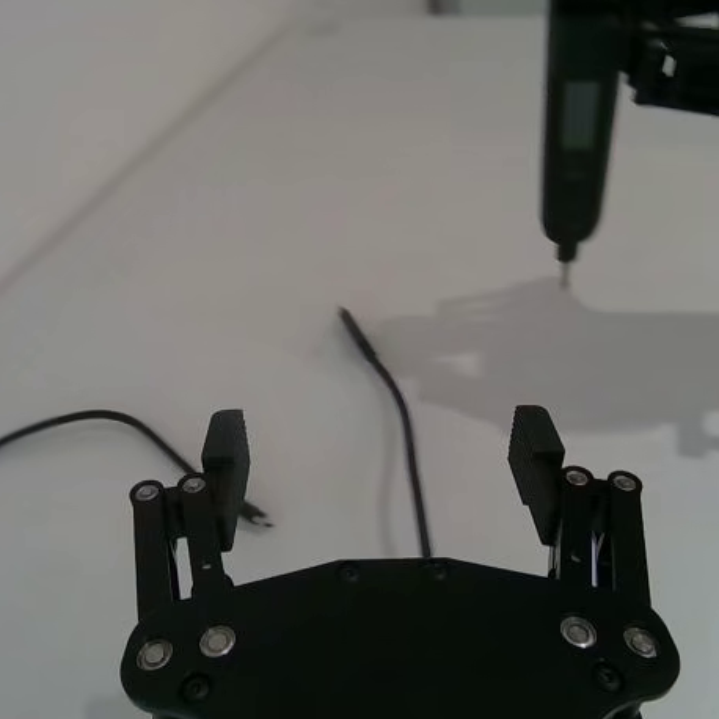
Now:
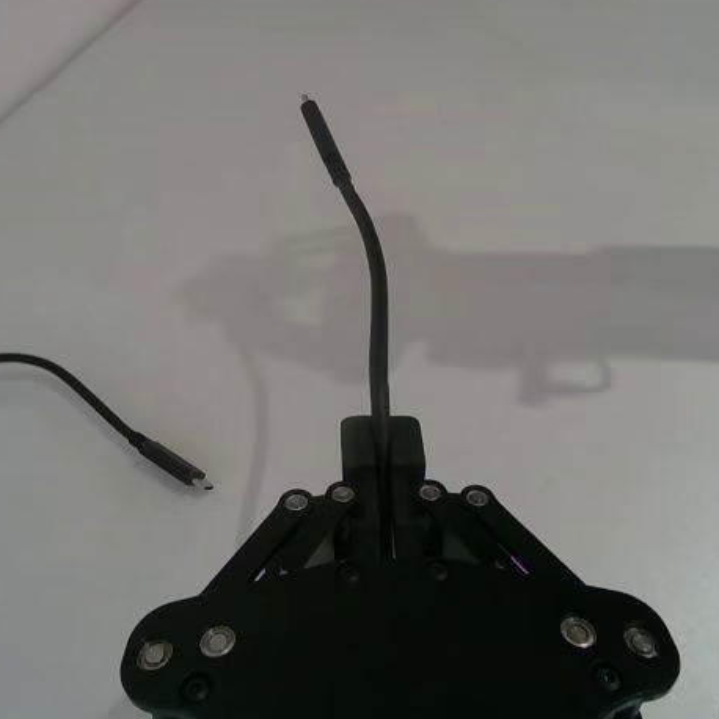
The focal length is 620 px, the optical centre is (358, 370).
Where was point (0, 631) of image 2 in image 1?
[86, 655]
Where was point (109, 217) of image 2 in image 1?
[182, 289]
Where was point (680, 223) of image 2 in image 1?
[717, 268]
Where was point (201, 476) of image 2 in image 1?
[262, 515]
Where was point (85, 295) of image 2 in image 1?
[162, 358]
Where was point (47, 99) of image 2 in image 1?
[131, 193]
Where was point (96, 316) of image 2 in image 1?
[171, 375]
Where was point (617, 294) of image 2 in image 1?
[656, 337]
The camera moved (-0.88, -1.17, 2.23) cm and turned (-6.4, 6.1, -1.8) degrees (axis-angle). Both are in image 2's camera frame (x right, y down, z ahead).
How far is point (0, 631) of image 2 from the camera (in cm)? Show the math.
Match in image 1: (86, 655)
Lens distortion: small
Without the rotation = (86, 655) rotated by (6.4, -6.1, 1.8) degrees = (9, 578)
Shift in y = 578 - 631 = -53 px
Pixels from centre = 578 - 370 = 208 px
Depth = (focal length × move down - pixels from centre × move ahead) / shift = (620 × (-1.17) - 208 × 2.23) / (-53) = (-725.4 - 463.84) / (-53) = -1189.24 / (-53) = 22.4 cm
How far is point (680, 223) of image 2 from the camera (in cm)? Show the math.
Match in image 1: (717, 268)
Lens distortion: small
Without the rotation = (717, 268) rotated by (6.4, -6.1, 1.8) degrees = (645, 213)
Shift in x = 645 - 680 = -35 px
Pixels from centre = 645 - 358 = 287 px
Depth = (focal length × move right - pixels from centre × move ahead) / shift = (620 × (-0.88) - 287 × 2.23) / (-35) = (-545.6 - 640.01) / (-35) = -1185.61 / (-35) = 33.9 cm
